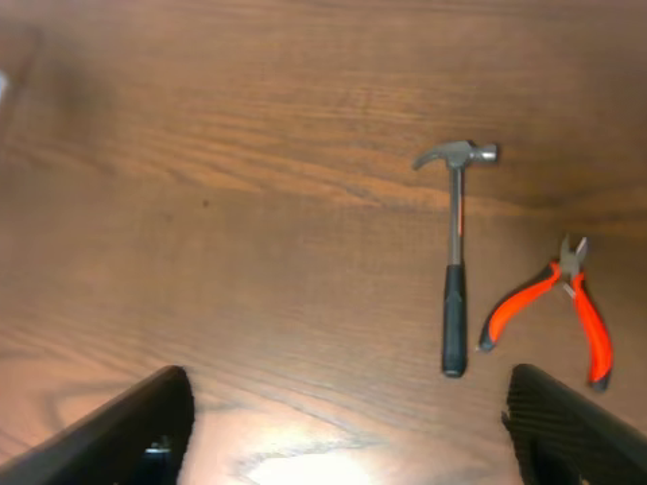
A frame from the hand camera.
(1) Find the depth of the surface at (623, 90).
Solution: 33.7 centimeters
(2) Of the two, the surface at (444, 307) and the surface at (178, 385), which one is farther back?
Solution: The surface at (444, 307)
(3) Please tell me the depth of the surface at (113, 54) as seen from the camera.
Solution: 48.8 centimeters
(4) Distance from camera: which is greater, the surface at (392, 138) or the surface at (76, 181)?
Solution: The surface at (76, 181)
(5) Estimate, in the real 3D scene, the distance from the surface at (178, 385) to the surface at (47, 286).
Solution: 41.2 centimeters
